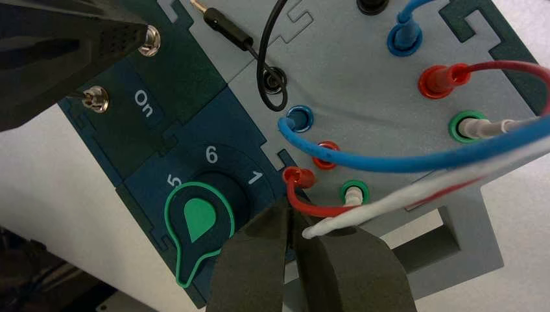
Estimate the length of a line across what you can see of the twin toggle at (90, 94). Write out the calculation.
Real size ≈ 1.5 cm
Endpoints: (84, 107), (95, 86)
Apparent size = √((95 − 84)² + (107 − 86)²) = 24 px
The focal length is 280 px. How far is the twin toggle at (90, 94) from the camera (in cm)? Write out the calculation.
Distance = focal length × real size ÷ apparent size = 280 × 1.5 ÷ 24 = 17.5 cm
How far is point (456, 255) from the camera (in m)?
0.133
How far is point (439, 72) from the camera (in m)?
0.113
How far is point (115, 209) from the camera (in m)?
0.303
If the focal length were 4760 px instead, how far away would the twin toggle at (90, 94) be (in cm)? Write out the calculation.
Distance = focal length × real size ÷ apparent size = 4760 × 1.5 ÷ 24 = 297.5 cm
